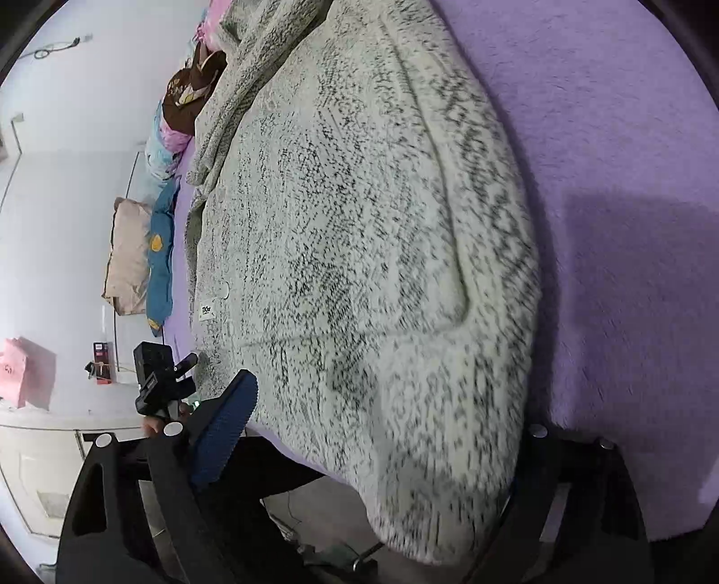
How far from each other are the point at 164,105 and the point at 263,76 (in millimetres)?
1009

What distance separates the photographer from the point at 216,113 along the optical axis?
0.954 feet

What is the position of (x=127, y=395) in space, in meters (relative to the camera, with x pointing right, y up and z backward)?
(-1.243, -0.508, -1.063)

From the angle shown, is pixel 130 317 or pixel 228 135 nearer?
pixel 228 135

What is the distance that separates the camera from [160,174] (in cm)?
114.7

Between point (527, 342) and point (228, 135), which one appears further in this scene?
point (228, 135)

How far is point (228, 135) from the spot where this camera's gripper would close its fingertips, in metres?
0.380

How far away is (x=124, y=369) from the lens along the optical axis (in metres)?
1.041

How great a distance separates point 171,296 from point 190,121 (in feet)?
2.314

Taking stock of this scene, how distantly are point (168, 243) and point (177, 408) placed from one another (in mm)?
913

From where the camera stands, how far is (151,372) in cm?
36.2

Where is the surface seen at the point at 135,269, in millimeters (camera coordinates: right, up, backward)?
(-1144, 164, -1094)

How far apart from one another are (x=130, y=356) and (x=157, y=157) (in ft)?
3.465

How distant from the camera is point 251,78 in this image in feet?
0.724

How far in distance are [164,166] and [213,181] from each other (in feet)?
3.819

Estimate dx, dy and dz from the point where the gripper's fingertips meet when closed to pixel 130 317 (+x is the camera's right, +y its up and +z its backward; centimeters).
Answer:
(-121.2, -5.1, -99.2)

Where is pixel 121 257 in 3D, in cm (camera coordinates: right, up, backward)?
(-122.7, 23.1, -105.1)

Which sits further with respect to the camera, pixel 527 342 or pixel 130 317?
pixel 130 317

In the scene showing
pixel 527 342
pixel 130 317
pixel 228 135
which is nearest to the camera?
pixel 527 342

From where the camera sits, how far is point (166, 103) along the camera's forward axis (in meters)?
0.707

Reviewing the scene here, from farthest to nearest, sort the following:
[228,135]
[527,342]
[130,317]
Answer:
[130,317], [228,135], [527,342]

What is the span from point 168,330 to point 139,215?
694 millimetres

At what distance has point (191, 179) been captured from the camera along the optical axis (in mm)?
395

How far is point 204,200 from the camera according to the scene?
444 mm

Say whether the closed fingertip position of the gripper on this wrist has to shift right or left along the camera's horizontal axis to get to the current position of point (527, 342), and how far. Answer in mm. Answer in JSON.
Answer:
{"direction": "right", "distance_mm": 46}

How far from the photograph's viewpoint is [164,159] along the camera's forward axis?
102.8 cm
